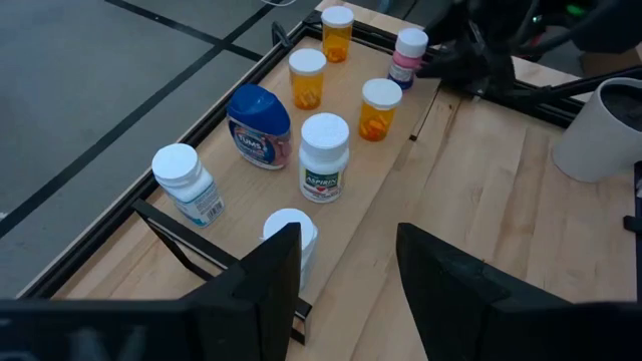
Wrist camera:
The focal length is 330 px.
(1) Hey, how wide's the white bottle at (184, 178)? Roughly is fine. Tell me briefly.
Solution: Something like 4 cm.
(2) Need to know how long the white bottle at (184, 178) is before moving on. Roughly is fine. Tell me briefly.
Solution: 9 cm end to end.
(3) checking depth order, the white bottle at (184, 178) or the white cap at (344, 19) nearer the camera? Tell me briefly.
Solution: the white bottle
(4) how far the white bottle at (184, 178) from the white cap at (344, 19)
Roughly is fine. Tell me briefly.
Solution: I'd say 31 cm.
